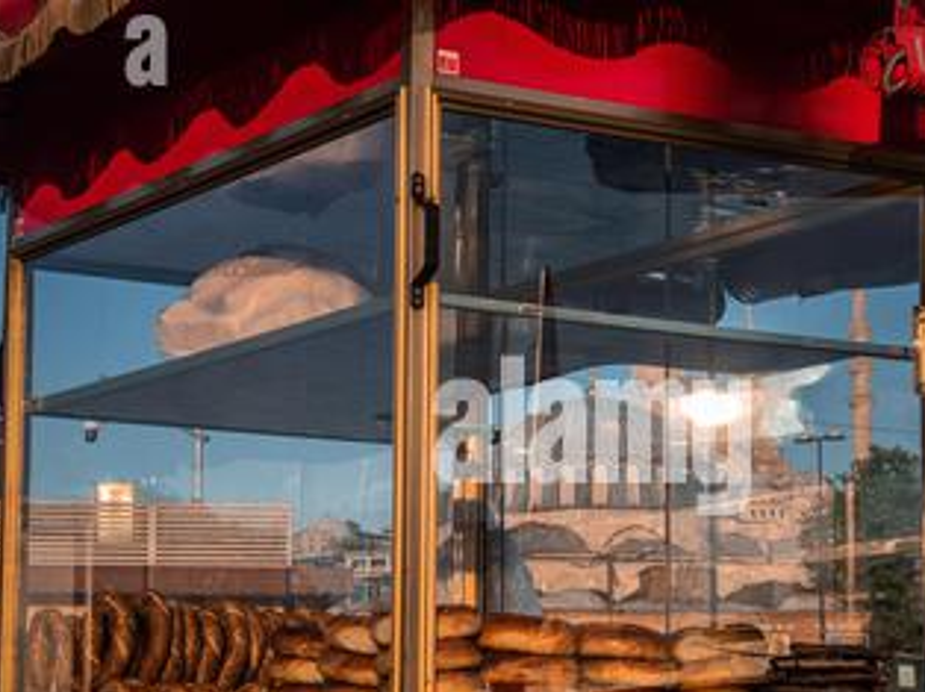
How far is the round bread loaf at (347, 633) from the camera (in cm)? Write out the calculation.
Endpoints: (324, 635), (374, 635)
Physical size ≈ 12.4 cm
Apparent size = 374 - 324 = 50 px
Focal length ≈ 2460 px
Distance from the camera = focal length * physical size / apparent size = 2460 * 12.4 / 50 = 610.1 cm
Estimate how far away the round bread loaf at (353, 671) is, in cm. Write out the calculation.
Endpoints: (319, 665), (378, 672)
Physical size ≈ 14.8 cm
Apparent size = sqrt((378 - 319)^2 + (672 - 665)^2) = 59 px
Distance from the camera = focal length * physical size / apparent size = 2460 * 14.8 / 59 = 617.1 cm
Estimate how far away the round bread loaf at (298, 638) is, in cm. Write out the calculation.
Endpoints: (272, 641), (325, 646)
Physical size ≈ 14.1 cm
Apparent size = sqrt((325 - 272)^2 + (646 - 641)^2) = 53 px
Distance from the camera = focal length * physical size / apparent size = 2460 * 14.1 / 53 = 654.5 cm
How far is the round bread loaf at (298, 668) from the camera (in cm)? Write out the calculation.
Endpoints: (266, 669), (321, 673)
Physical size ≈ 14.4 cm
Apparent size = sqrt((321 - 266)^2 + (673 - 669)^2) = 55 px
Distance from the camera = focal length * physical size / apparent size = 2460 * 14.4 / 55 = 644.1 cm
